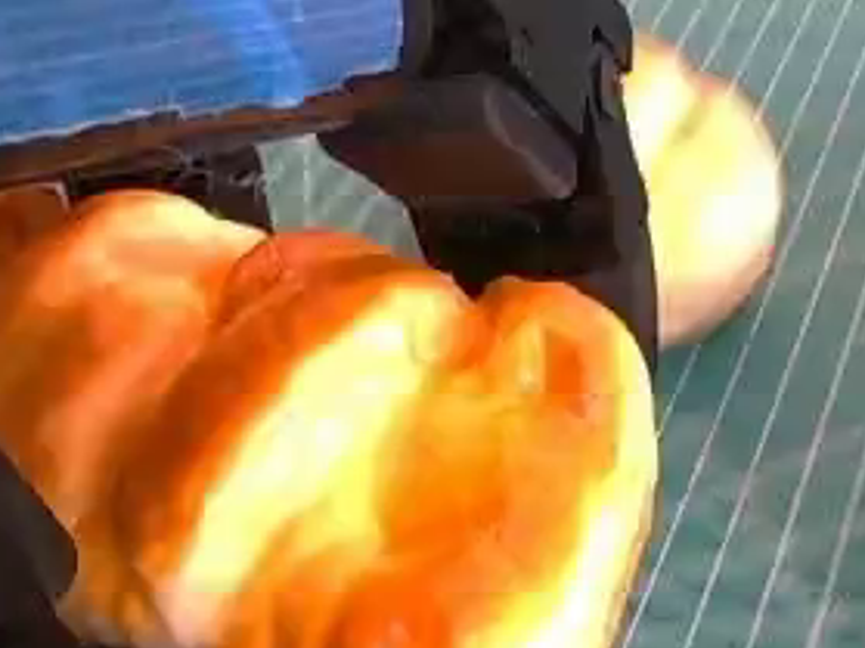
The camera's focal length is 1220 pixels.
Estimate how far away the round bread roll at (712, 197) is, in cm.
25.6
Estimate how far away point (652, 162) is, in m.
0.24
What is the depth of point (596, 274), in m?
0.14
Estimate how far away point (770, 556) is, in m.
0.22
